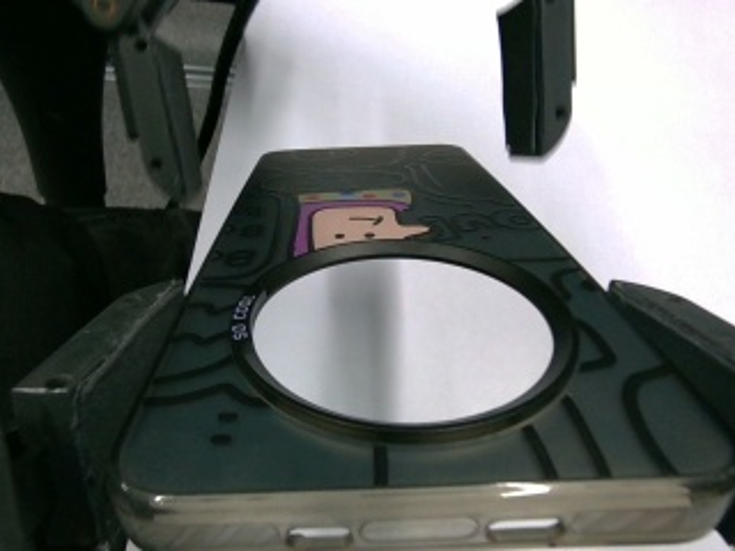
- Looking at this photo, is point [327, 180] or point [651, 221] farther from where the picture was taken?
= point [651, 221]
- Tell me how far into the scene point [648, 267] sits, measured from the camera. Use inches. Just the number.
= 10.2
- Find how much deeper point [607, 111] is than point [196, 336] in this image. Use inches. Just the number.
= 10.3
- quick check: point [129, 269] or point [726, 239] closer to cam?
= point [726, 239]
